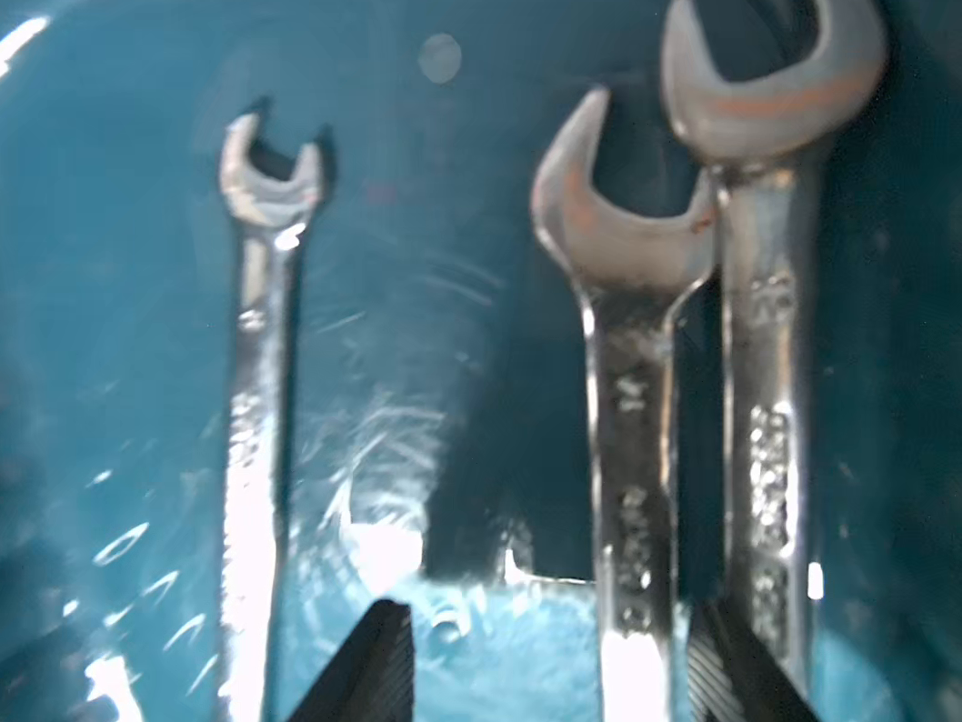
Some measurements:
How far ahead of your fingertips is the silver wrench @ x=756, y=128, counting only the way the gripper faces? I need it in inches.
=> Close to 0.7 inches.
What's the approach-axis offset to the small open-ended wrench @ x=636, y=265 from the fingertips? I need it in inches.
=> Approx. 0.7 inches.
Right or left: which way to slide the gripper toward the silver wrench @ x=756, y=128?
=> Confirmed: right.
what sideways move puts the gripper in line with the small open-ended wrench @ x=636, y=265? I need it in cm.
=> Maybe 1.3 centimetres right.
